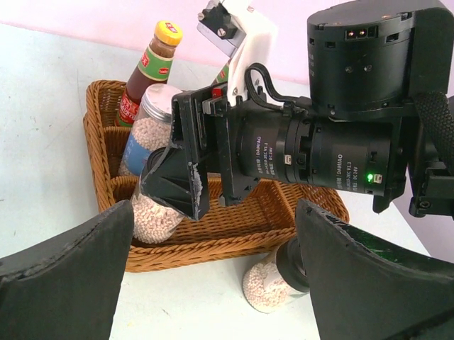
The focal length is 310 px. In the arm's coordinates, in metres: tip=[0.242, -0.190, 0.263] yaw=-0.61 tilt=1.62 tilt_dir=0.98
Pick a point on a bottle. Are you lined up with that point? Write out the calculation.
Bottle: at (152, 71)
Where the gripper would land if it went straight down: (113, 336)
Gap right in the image ~ -0.039 m, ignoring height (the point only appears right of the landing spot because of the viewpoint)
Gap up in the image ~ 0.268 m
Image right, in the arm's axes = (cos(yaw), sin(yaw)) = (cos(-0.61), sin(-0.61)) = (0.820, -0.573)
Image up, in the arm's axes = (-sin(yaw), cos(yaw)) = (0.573, 0.820)
Move = gap right * image right + gap up * image up = -0.039 * (0.820, -0.573) + 0.268 * (0.573, 0.820) = (0.122, 0.242) m
Goal = tip + move = (0.242, -0.190) + (0.122, 0.242) = (0.364, 0.052) m
Distance to move = sqrt(0.122**2 + 0.242**2) = 0.271 m
Lined up (within 0.02 m)? 0.271 >= 0.02, so no
